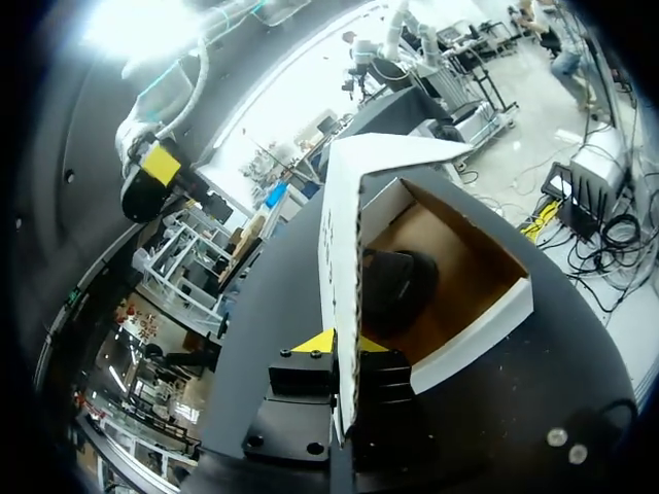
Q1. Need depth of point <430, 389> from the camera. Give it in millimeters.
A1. The depth is 114 millimeters.

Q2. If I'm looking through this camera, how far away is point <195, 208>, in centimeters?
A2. Roughly 329.1 centimeters.

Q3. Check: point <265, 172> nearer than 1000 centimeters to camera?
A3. yes

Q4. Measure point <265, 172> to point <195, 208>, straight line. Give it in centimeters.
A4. Around 187.6 centimeters.

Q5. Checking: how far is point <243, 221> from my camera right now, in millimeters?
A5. Depth: 4186 millimeters.

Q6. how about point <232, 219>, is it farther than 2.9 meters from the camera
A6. yes

